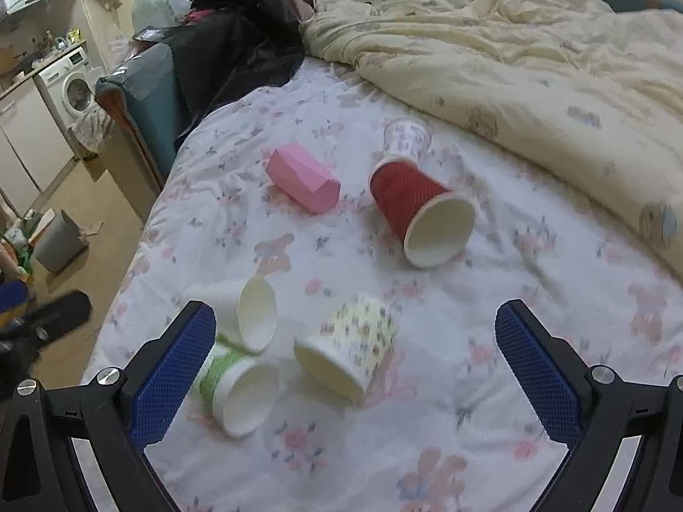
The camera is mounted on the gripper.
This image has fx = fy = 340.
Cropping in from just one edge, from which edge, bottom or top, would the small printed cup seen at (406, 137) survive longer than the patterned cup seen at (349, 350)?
bottom
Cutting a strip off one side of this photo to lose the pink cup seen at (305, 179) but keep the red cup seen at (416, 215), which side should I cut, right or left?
left
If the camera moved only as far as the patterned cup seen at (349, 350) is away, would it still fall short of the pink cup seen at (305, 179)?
yes
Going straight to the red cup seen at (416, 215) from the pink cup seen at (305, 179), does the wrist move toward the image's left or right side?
right
